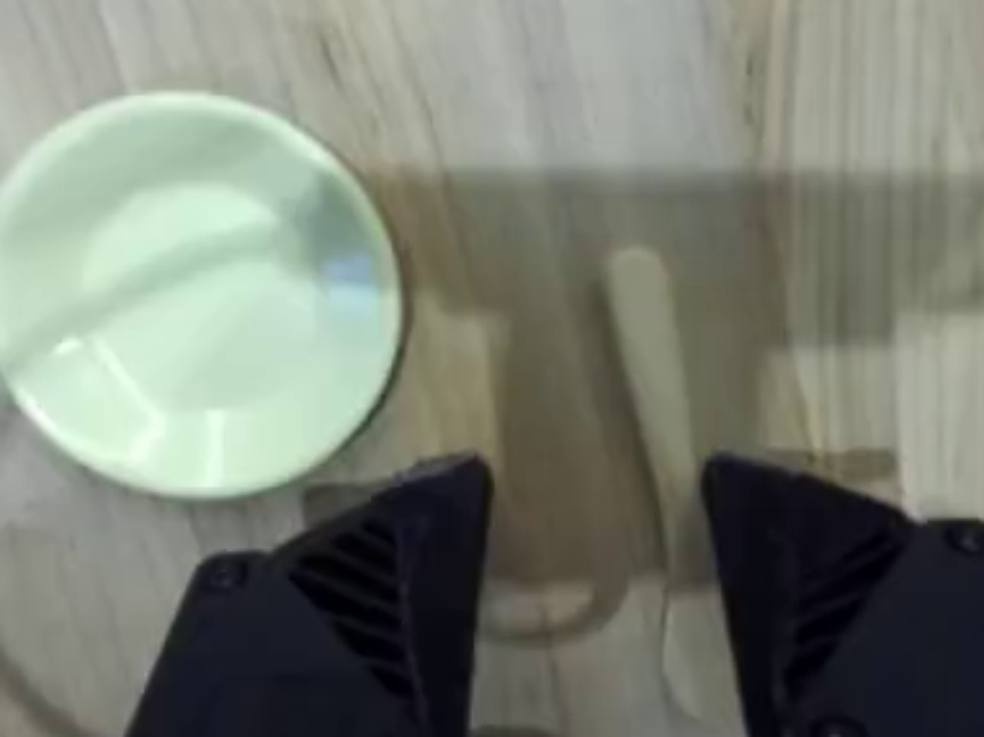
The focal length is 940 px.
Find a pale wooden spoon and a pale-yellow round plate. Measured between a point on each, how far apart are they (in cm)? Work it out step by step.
Pale wooden spoon: pixel (650, 403), depth ≈ 20.7 cm
Pale-yellow round plate: pixel (186, 292), depth ≈ 19.0 cm
Gap across the image ≈ 9.7 cm
Depth gap = 20.7 − 19.0 = 1.7 cm
Total distance = √(gap across the image² + depth gap²) = √(9.7² + 1.7²) = 9.8 cm
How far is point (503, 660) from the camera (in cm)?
21.6
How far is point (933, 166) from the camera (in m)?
0.204
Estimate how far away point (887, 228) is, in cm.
20.5
